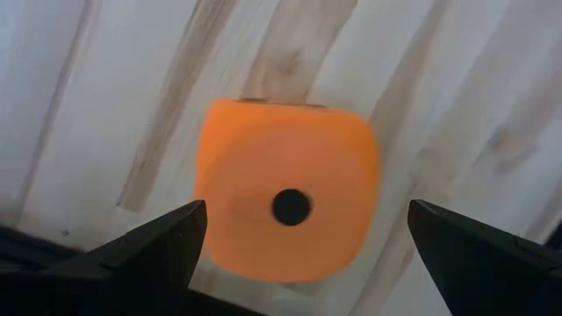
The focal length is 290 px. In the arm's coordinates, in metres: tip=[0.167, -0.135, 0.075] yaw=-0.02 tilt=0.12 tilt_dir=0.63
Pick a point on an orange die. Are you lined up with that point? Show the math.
Orange die: pixel (285, 183)
Going straight down, the gripper lands at: (305, 199)
Offset right in the image ≈ -0.008 m
Offset up in the image ≈ 0.007 m
Image right, in the arm's axes = (cos(yaw), sin(yaw)) = (cos(-0.02), sin(-0.02)) = (1.000, -0.020)
Image up, in the arm's axes = (-sin(yaw), cos(yaw)) = (0.020, 1.000)
Move = offset right * image right + offset up * image up = -0.008 * (1.000, -0.020) + 0.007 * (0.020, 1.000) = (-0.008, 0.007) m
New position = tip + move = (0.167, -0.135) + (-0.008, 0.007) = (0.159, -0.128) m
Length of the move = sqrt((-0.008)^2 + 0.007^2) = 0.011 m
Lined up (within 0.02 m)? 0.011 < 0.02, so yes
